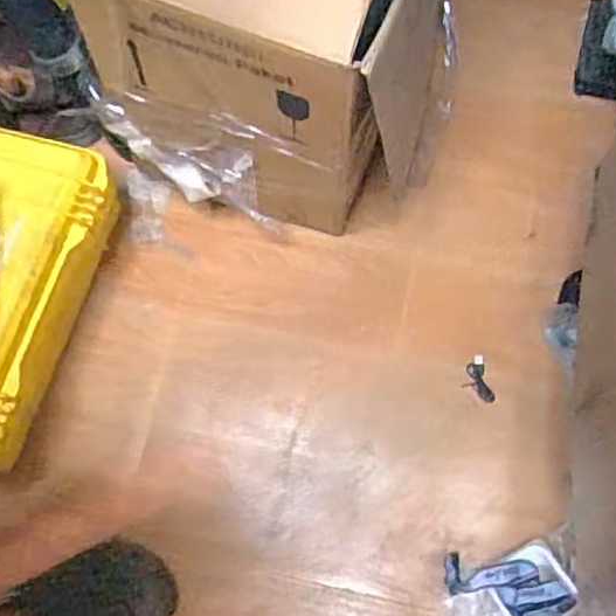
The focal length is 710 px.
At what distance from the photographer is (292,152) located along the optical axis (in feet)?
2.666

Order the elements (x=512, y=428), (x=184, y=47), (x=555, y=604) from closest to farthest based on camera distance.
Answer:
1. (x=184, y=47)
2. (x=555, y=604)
3. (x=512, y=428)

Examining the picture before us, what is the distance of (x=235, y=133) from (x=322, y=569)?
530 mm

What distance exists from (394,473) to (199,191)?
446mm

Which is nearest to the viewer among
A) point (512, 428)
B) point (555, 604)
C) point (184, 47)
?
point (184, 47)

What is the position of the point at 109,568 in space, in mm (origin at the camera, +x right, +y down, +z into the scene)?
(-235, 310, 877)

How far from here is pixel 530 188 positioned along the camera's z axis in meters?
0.975

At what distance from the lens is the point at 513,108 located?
1062 mm

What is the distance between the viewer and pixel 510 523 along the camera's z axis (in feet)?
2.829

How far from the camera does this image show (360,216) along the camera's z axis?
100.1cm

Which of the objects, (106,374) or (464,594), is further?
(106,374)

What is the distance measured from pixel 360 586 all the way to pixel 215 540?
18.7cm

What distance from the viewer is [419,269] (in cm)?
98.1

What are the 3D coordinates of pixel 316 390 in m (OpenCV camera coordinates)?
(0.012, 0.111, 0.959)

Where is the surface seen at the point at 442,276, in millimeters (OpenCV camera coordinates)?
(185, -43, 972)

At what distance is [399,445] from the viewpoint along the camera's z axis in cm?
93.3

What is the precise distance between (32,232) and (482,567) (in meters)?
0.651

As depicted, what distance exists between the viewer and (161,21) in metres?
0.686

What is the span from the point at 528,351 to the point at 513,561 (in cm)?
26.2

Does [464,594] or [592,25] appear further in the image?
[592,25]

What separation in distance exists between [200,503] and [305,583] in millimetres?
165

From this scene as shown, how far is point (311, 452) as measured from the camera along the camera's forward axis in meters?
0.920

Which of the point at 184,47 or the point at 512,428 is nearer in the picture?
the point at 184,47
